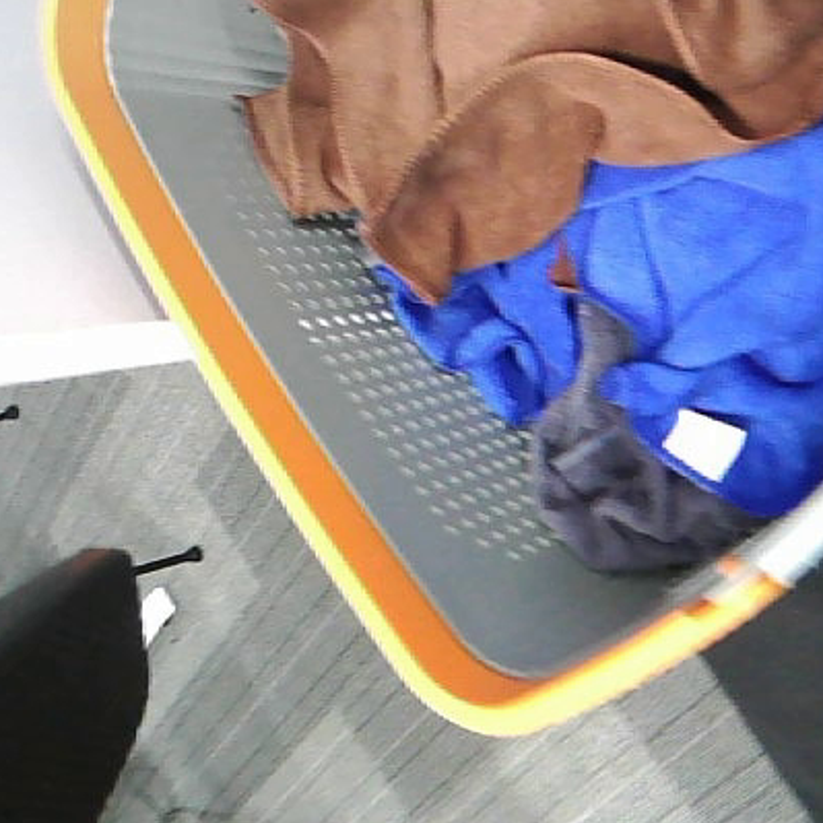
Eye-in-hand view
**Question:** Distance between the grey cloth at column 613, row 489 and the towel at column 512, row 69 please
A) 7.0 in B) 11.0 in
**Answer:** A) 7.0 in

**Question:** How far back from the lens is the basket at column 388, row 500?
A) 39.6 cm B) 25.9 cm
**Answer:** A) 39.6 cm

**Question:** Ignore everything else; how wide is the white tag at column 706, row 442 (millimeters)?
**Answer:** 29 mm.

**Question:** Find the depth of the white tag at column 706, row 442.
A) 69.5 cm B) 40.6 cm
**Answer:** B) 40.6 cm

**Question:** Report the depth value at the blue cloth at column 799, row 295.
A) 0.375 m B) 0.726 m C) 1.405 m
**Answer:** A) 0.375 m

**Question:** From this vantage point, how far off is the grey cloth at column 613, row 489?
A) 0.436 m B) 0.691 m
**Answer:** A) 0.436 m

